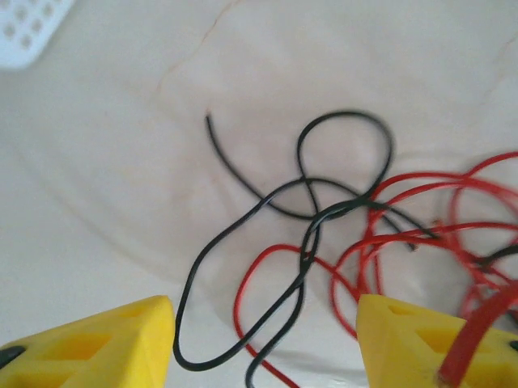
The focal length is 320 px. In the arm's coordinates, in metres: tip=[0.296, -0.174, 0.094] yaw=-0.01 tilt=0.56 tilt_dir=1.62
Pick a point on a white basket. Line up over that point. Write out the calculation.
White basket: pixel (29, 22)
Where the gripper would land: (270, 274)
Gap right in the image ≈ -0.119 m
Gap up in the image ≈ 0.131 m
Image right, in the arm's axes = (cos(yaw), sin(yaw)) = (cos(-0.01), sin(-0.01)) = (1.000, -0.010)
Image up, in the arm's axes = (-sin(yaw), cos(yaw)) = (0.010, 1.000)
Move = gap right × image right + gap up × image up = -0.119 × (1.000, -0.010) + 0.131 × (0.010, 1.000) = (-0.118, 0.132) m
New position = tip + move = (0.296, -0.174) + (-0.118, 0.132) = (0.178, -0.042) m
Length of the move = √((-0.118)² + 0.132²) = 0.177 m
Lined up before moving (within 0.02 m)? 0.177 ≥ 0.02, so no
